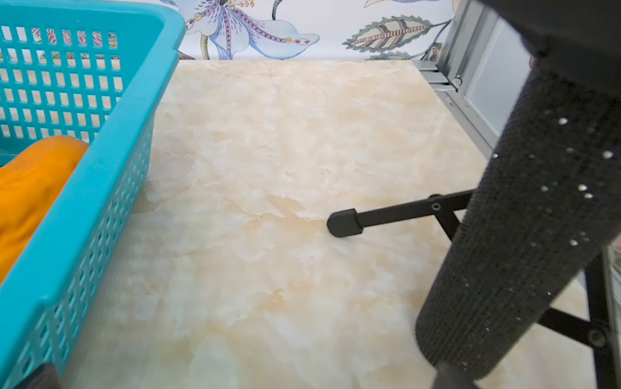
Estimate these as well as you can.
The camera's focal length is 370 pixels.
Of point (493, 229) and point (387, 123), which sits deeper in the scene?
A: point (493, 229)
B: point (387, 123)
B
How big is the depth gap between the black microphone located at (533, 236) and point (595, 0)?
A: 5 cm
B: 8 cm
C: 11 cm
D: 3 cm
B
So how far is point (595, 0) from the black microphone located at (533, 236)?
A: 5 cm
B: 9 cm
B
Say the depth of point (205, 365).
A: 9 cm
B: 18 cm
B
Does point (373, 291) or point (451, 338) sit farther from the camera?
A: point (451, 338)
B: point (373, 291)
B
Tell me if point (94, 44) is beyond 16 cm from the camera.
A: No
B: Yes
B
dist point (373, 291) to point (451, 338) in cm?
5 cm
